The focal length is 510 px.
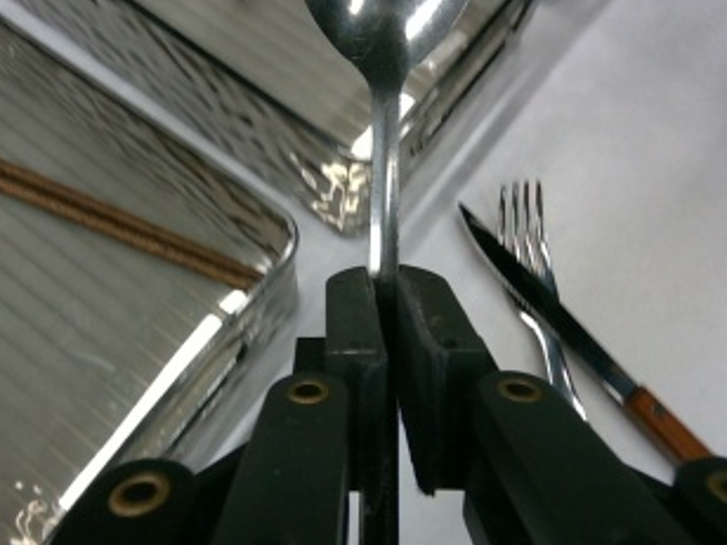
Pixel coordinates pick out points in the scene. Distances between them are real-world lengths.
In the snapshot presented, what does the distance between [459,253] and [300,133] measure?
4.02 inches

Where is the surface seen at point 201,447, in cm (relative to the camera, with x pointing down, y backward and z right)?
(7.0, -20.3, -6.5)

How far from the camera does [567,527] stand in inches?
1.80

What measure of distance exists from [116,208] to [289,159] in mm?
87

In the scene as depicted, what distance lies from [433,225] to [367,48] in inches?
6.25

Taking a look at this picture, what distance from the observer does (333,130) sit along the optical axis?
24.7cm

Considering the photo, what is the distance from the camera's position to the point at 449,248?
0.775ft

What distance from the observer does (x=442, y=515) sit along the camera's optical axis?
0.667ft

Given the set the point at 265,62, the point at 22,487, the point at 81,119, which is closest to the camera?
the point at 22,487

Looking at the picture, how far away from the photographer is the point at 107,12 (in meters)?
0.187

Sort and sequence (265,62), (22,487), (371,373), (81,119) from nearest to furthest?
(371,373)
(22,487)
(81,119)
(265,62)

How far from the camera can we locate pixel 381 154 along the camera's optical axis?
0.290ft

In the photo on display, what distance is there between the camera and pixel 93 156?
0.232 m

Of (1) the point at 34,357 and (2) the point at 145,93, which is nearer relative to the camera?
(1) the point at 34,357

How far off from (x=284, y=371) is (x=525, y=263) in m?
0.118

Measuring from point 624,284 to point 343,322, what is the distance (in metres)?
0.199

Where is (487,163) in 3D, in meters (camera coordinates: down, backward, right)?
(-0.052, -0.250, 0.059)

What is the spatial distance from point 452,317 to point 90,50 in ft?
0.814

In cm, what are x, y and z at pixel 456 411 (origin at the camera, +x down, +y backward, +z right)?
(1.9, -7.1, 1.3)

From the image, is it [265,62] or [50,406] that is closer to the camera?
[50,406]

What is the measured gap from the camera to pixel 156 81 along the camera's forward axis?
0.218 m

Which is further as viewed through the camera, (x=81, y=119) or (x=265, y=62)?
(x=265, y=62)

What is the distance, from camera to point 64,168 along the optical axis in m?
0.230
